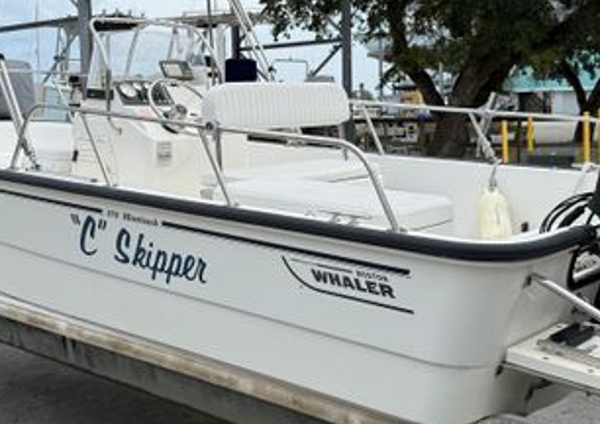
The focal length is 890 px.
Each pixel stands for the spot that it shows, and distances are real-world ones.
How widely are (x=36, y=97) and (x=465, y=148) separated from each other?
11906 millimetres

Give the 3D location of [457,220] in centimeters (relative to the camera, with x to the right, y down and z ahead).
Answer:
(75, 4, 421)

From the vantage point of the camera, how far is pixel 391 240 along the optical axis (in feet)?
8.44

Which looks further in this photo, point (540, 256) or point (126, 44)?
point (126, 44)

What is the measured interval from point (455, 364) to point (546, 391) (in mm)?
600

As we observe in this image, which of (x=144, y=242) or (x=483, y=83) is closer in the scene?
(x=144, y=242)

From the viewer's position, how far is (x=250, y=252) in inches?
118

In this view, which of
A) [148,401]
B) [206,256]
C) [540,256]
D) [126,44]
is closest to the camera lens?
[540,256]

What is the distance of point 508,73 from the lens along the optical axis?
1894 cm

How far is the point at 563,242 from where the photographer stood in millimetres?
2592

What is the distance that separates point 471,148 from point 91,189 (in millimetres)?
16664

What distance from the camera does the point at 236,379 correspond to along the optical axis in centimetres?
313

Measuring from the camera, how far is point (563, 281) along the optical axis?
2.82 m

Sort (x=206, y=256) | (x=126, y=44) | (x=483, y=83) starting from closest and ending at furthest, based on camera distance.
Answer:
(x=206, y=256) → (x=126, y=44) → (x=483, y=83)

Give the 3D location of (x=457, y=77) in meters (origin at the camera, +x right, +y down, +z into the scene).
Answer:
(3.35, -2.86, 18.75)

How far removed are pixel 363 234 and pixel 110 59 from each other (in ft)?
11.1

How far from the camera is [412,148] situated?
17.3 metres

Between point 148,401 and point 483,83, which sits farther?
point 483,83

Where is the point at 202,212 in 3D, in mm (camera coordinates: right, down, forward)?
(-339, 3, 3093)

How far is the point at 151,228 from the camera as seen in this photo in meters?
3.35

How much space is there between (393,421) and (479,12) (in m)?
14.5

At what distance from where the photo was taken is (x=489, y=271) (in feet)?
8.09

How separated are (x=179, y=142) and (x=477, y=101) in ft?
50.2
